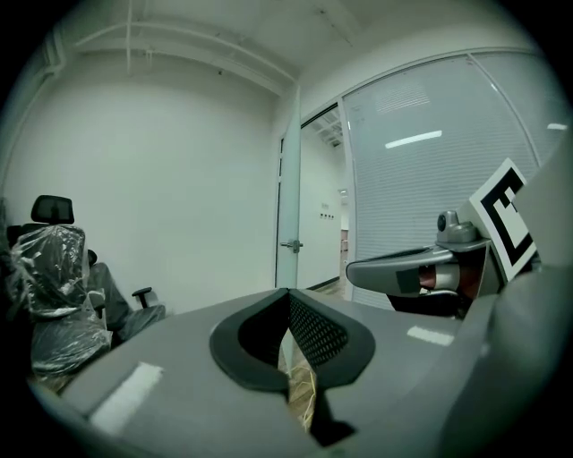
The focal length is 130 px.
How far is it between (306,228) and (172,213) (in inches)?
67.22

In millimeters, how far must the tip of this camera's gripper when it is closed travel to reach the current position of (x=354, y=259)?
768

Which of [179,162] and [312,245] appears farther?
[312,245]

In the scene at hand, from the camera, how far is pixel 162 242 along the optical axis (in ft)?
3.01

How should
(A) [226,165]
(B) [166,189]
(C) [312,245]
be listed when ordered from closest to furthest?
(B) [166,189] → (A) [226,165] → (C) [312,245]

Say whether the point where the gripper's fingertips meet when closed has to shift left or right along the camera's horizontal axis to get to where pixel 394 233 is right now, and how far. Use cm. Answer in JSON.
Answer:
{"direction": "right", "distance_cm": 55.8}

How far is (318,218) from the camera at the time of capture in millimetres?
2242

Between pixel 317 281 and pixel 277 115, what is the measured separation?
8.738 feet

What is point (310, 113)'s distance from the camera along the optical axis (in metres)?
1.08

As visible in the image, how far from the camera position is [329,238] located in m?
2.46

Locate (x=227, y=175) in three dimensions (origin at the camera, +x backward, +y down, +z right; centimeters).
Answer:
(-129.6, -53.7, -62.1)

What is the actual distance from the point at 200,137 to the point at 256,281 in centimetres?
168.0

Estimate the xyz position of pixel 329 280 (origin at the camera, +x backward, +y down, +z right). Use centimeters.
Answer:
(-247.5, 104.7, 81.3)

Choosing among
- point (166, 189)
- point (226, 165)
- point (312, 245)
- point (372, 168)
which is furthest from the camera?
point (312, 245)

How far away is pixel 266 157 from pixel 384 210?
57.02 inches

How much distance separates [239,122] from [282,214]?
1261 mm

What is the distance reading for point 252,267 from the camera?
4.726 ft

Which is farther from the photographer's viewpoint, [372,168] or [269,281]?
[269,281]

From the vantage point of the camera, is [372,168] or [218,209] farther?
[218,209]

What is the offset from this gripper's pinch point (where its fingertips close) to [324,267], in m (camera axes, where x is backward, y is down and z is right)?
(-2.256, 0.697, 0.672)

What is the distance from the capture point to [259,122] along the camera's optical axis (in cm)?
150.9

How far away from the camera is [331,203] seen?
8.181ft

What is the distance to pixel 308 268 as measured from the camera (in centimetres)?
209.6

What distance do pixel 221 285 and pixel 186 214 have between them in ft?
2.54

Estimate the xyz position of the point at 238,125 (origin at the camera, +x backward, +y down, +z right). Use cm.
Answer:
(-134.5, -121.8, -58.4)

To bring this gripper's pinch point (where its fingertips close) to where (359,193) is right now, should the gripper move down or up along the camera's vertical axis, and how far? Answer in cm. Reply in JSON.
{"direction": "up", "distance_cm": 26.0}

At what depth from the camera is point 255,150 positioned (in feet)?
4.88
